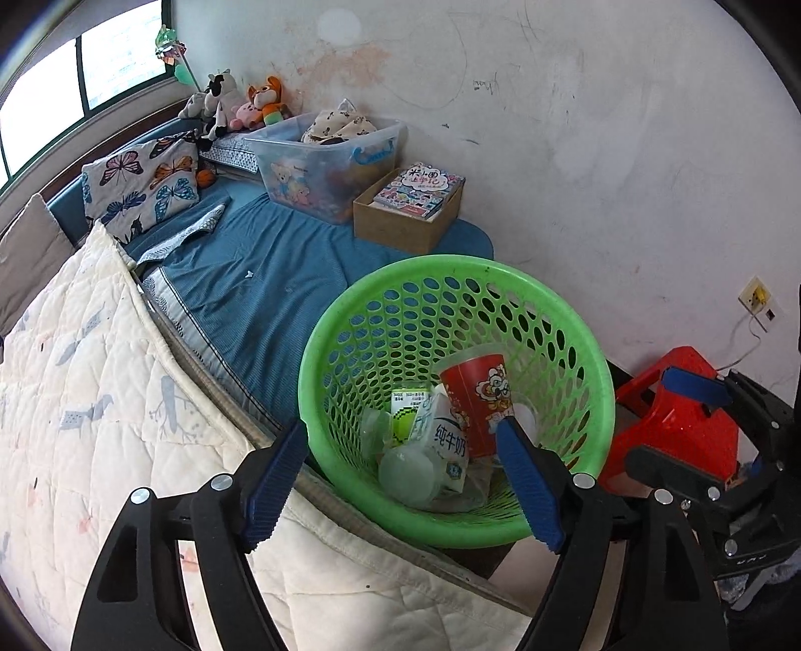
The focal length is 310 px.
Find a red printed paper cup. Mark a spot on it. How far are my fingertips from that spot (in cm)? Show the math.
Where the fingertips would meet: pixel (398, 421), depth ≈ 13.1 cm
Red printed paper cup: pixel (474, 374), depth ≈ 31.8 cm
Forward = object depth - fingertip depth = 31.8 - 13.1 = 18.7 cm
Right of the fingertips ≈ 7.9 cm
Down from the fingertips ≈ 0.0 cm
Distance = sqrt(forward^2 + right^2 + down^2) = sqrt(18.7^2 + 7.9^2 + 0.0^2) = 20.3 cm
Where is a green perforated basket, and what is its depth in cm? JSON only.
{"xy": [418, 310], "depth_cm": 35.2}
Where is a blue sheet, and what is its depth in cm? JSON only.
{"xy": [257, 283], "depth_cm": 67.4}
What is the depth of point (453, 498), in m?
0.31
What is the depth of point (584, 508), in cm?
6.0
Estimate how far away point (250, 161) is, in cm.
90.5
